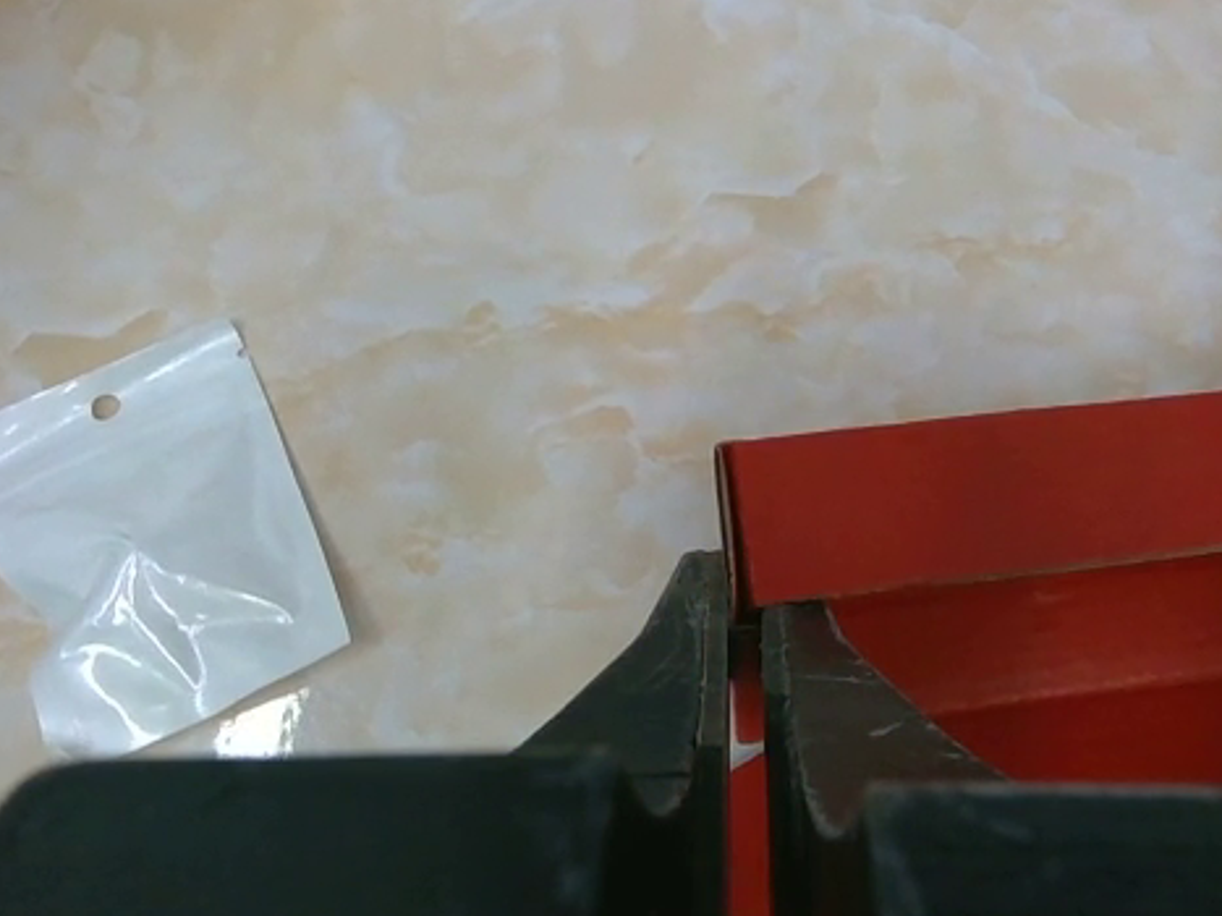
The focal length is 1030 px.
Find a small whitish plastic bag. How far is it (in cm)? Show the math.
Location: (145, 540)
Edge pixels: (15, 594), (302, 488)
Apparent size = √((302 - 15)² + (594 - 488)²) = 306 px
Actual size ≈ 5.9 cm
Distance = focal length · actual size / apparent size = 1030 · 5.9 / 306 = 19.9 cm
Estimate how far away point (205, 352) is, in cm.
21.4
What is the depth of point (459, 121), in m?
0.231
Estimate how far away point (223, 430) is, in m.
0.209
